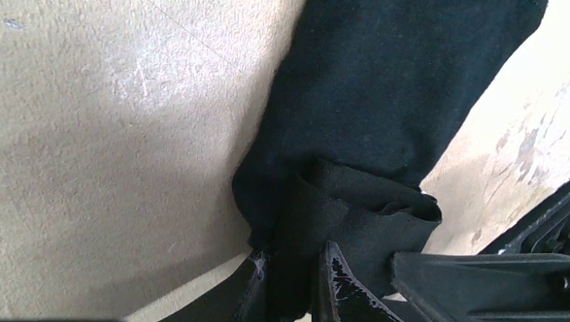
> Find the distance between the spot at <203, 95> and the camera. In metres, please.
0.120 m.
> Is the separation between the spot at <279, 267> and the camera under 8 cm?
No.
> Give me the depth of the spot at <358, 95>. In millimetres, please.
147 mm.
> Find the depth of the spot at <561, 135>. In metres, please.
0.323 m.
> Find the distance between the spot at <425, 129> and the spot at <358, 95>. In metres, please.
0.042 m.
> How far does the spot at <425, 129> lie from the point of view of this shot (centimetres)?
17.1 cm.
